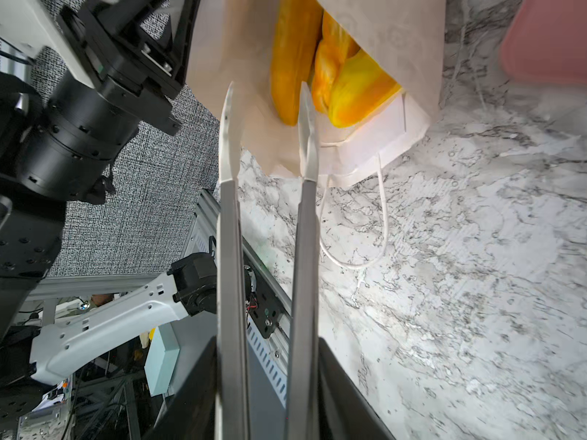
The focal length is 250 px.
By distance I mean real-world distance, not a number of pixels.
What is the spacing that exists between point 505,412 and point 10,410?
54.1cm

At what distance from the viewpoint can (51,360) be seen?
29.5 cm

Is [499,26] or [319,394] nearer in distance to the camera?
[319,394]

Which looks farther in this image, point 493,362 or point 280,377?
point 280,377

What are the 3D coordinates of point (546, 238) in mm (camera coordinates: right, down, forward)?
(211, 14, 231)

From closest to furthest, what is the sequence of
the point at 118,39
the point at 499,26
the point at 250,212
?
the point at 118,39 → the point at 499,26 → the point at 250,212

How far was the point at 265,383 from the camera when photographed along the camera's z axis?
44.1 centimetres

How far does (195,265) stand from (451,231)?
34.8 centimetres

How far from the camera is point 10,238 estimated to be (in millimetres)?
177

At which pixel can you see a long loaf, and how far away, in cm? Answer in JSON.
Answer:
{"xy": [290, 57], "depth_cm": 24.0}

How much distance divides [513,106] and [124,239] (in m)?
0.766

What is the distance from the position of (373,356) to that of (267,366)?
0.207 meters

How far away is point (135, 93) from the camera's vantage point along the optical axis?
0.493 feet

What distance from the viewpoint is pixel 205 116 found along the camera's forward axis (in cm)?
58.8

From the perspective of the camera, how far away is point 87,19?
14.2 centimetres

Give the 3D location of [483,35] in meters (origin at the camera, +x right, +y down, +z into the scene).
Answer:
(0.195, -0.179, 0.270)

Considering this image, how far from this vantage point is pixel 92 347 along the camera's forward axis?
12.57 inches

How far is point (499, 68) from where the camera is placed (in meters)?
0.259
